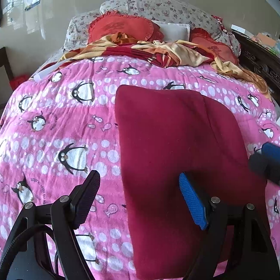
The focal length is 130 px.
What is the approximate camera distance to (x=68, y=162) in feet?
0.600

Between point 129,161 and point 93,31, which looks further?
point 93,31

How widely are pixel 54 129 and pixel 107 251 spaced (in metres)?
0.216

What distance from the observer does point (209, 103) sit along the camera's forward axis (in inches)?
7.10

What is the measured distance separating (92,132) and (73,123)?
4.4 cm

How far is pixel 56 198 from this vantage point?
149mm

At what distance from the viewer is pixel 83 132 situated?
0.214m

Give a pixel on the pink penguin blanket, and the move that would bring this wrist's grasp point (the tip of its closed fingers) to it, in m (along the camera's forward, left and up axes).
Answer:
(54, 129), offset (0.074, 0.153, 0.055)

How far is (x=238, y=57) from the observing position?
0.763 metres

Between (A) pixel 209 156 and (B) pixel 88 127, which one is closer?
(A) pixel 209 156

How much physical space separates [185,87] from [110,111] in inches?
6.37

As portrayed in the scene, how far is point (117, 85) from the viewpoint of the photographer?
24.6 cm

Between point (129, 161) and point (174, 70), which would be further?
point (174, 70)

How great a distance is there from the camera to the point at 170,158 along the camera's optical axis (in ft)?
0.407

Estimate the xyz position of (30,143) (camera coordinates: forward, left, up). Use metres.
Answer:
(0.178, 0.197, -0.005)

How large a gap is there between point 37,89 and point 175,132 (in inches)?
13.53

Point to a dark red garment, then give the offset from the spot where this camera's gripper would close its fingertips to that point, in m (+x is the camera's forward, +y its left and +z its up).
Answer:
[173,140], offset (0.002, -0.035, 0.035)

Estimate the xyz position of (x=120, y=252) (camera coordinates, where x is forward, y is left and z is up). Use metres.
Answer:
(0.121, 0.025, -0.141)

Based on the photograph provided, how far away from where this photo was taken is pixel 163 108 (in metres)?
0.155
